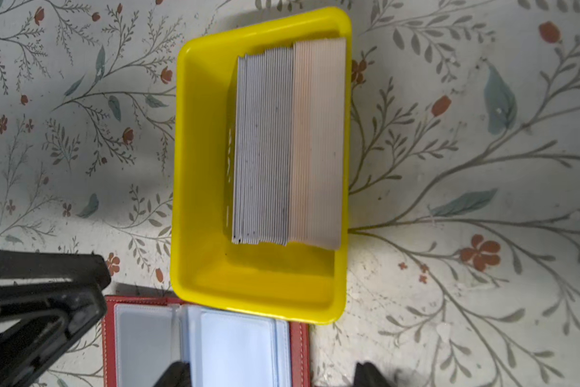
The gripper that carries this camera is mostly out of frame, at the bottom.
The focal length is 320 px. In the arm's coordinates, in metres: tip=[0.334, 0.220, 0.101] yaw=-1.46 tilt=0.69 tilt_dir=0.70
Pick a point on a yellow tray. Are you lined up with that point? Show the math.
Yellow tray: pixel (277, 281)
Going straight down, the gripper lands at: (345, 313)
Gap right in the image ≈ -0.036 m
Gap up in the image ≈ 0.015 m
Image right, in the arm's axes = (cos(yaw), sin(yaw)) = (cos(-1.46), sin(-1.46)) = (0.111, -0.994)
Image up, in the arm's axes = (-sin(yaw), cos(yaw)) = (0.994, 0.111)
Move = gap right × image right + gap up × image up = -0.036 × (0.111, -0.994) + 0.015 × (0.994, 0.111) = (0.011, 0.037) m
Goal = tip + move = (0.334, 0.220) + (0.011, 0.037) = (0.345, 0.257) m
Distance to move = √(0.011² + 0.037²) = 0.039 m
Lined up (within 0.02 m)? 0.039 ≥ 0.02, so no
